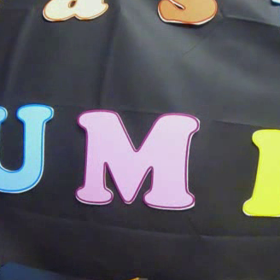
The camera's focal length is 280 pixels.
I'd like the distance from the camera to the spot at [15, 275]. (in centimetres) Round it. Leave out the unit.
54
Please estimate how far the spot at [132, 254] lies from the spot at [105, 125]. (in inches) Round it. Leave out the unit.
18
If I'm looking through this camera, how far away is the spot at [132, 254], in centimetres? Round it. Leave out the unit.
83
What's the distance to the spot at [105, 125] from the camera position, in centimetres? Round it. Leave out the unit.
85
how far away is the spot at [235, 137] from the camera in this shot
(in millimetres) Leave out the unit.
811
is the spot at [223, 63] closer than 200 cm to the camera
yes
